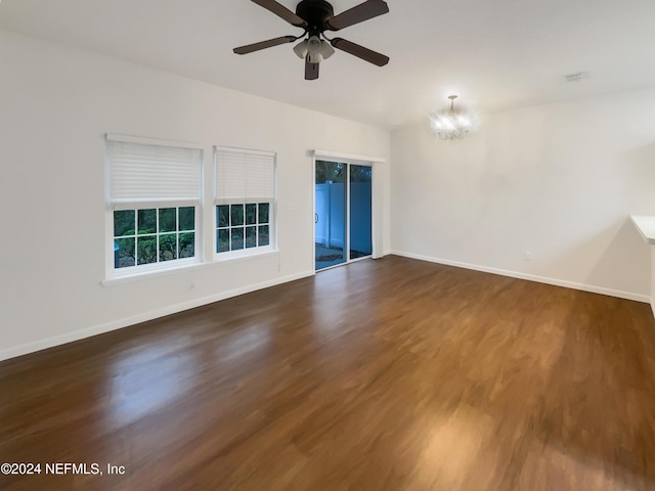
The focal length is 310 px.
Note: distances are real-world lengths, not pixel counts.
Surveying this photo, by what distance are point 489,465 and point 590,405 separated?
1.05 metres

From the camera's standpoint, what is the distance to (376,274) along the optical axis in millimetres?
5449

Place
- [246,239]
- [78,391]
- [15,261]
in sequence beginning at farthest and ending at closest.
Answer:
[246,239] → [15,261] → [78,391]

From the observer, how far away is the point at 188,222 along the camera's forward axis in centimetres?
390

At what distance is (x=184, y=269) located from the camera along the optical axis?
12.5ft

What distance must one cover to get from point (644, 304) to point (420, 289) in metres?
2.79

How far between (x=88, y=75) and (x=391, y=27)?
2819 millimetres

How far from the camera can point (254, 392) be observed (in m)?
2.27

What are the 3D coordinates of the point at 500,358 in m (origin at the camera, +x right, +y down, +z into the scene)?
(1.51, 0.98, 2.73)

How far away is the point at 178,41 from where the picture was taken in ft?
9.19

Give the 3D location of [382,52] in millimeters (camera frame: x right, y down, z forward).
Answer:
(522, -1840, 2992)

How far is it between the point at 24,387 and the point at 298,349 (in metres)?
2.06

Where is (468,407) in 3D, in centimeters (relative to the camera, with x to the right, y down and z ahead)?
(94, 109, 210)

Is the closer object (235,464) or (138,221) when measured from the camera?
(235,464)

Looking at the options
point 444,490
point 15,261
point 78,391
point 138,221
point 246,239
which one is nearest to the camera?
point 444,490

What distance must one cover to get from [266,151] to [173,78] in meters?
1.40

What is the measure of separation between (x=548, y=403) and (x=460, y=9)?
9.43 feet

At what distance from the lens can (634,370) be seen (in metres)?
2.54

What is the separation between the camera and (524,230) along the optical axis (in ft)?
16.7

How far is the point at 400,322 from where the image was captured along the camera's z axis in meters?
3.46

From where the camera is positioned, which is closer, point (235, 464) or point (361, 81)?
point (235, 464)

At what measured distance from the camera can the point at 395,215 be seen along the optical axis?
688 cm

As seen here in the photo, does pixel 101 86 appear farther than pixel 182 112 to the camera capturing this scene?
No
